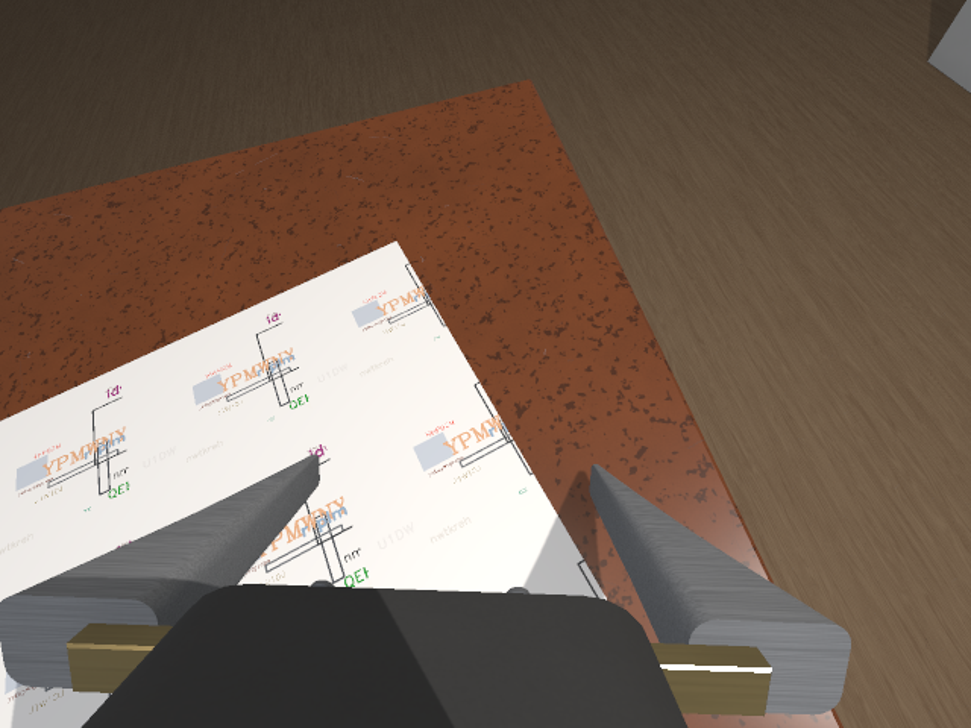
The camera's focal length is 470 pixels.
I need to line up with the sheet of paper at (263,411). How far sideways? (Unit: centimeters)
8.8 centimeters to the left.
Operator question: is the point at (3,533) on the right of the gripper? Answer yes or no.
no
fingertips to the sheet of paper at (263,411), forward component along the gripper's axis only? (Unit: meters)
About 0.039 meters along the axis.
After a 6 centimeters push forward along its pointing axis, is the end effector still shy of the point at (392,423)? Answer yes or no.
no
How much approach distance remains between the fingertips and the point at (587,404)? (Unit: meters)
0.023 meters along the approach axis.
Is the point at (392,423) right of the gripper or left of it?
Pretty sure it's left.
